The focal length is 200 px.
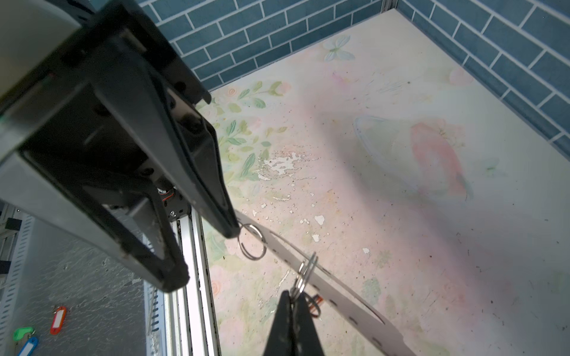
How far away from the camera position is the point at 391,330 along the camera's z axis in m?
0.318

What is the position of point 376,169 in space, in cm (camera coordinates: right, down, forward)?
(18.4, -3.4, 42.7)

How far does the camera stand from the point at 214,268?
409 mm

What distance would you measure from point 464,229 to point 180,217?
1.880 ft

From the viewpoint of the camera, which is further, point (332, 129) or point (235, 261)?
point (332, 129)

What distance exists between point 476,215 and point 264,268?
0.398 m

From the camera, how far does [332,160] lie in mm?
455

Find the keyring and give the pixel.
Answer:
(305, 276)

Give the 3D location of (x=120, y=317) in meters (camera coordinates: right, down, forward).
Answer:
(-0.341, 0.248, 0.403)

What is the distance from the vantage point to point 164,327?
0.382 meters

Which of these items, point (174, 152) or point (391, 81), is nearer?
point (174, 152)

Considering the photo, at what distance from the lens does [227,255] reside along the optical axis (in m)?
0.414

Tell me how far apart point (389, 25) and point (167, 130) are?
2.450 ft

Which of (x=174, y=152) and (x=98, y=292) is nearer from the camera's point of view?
(x=174, y=152)

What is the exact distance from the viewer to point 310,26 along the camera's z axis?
626 millimetres

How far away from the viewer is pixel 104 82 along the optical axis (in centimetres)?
8.0

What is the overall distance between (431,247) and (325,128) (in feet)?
1.033

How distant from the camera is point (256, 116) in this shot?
0.546 metres
